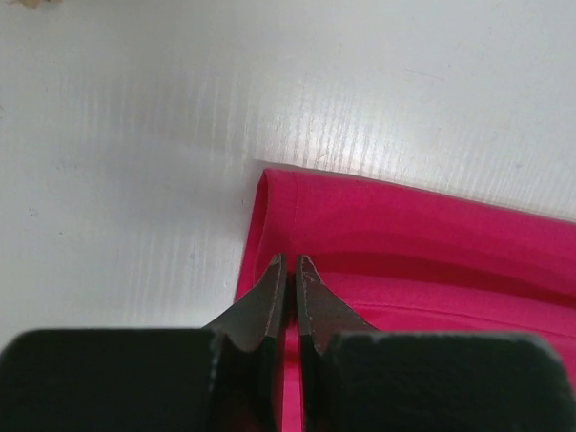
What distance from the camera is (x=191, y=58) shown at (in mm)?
161

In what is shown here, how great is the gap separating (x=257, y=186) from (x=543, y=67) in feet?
0.502

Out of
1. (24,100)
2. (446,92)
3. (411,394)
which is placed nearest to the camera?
(411,394)

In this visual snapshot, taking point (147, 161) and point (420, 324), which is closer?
point (147, 161)

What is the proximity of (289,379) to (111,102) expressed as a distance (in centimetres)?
15.9

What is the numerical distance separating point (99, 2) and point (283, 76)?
78 mm

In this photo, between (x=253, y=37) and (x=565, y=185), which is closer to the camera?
(x=253, y=37)

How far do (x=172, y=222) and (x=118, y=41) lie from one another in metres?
0.080

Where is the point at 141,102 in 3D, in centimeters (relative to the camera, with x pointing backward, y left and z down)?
(-16.3, 6.3, -4.9)

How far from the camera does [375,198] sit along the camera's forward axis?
0.575 ft

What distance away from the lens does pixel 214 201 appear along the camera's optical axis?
180 millimetres

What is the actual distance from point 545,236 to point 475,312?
55mm

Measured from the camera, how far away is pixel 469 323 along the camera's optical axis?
20.1 cm

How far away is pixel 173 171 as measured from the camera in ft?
0.567

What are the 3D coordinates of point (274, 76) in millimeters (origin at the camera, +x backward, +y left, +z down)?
(-167, 6, -61)

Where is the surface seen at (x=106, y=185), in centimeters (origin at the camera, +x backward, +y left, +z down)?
(-17.1, 8.2, -1.4)

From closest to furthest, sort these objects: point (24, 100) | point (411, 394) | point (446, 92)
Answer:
point (411, 394) < point (24, 100) < point (446, 92)

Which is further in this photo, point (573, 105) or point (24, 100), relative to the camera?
point (573, 105)

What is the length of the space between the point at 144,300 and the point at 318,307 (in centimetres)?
12.8

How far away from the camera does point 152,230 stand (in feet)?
0.589

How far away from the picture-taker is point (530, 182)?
0.201 metres

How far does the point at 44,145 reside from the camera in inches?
6.39

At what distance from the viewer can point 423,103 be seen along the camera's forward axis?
0.180 m
